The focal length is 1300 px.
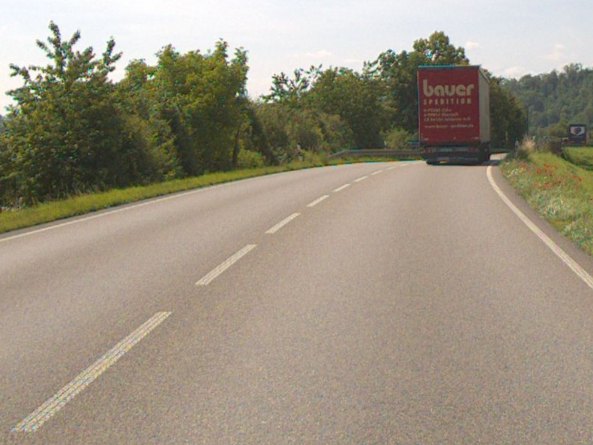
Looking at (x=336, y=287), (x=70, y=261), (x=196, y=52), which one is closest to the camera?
(x=336, y=287)

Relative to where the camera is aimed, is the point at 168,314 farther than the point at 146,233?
No

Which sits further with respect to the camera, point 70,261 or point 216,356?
point 70,261

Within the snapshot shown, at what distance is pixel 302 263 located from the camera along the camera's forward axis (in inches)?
560

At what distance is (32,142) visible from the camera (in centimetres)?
3843

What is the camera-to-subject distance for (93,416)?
6.89m

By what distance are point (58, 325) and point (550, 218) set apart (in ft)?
39.7

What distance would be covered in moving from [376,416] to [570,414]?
103 centimetres

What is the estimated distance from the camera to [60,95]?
3725cm

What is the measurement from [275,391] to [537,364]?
179 cm

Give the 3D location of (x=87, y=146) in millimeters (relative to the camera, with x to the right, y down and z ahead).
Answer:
(-5891, -2062, 37114)

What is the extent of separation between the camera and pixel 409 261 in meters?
14.5

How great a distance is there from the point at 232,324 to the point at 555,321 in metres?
2.52

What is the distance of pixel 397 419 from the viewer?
6755 mm

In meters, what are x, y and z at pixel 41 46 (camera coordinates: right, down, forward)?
(-7.40, -4.87, 38.13)

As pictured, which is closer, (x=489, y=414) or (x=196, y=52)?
(x=489, y=414)

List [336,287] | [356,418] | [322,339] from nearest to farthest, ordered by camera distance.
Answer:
[356,418]
[322,339]
[336,287]

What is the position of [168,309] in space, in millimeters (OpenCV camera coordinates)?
(-1037, 673, 10819)

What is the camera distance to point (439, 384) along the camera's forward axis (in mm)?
7650

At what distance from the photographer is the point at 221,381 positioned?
311 inches

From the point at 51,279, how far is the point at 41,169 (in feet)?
83.7

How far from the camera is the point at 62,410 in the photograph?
7074mm

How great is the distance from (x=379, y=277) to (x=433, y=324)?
3.12 metres
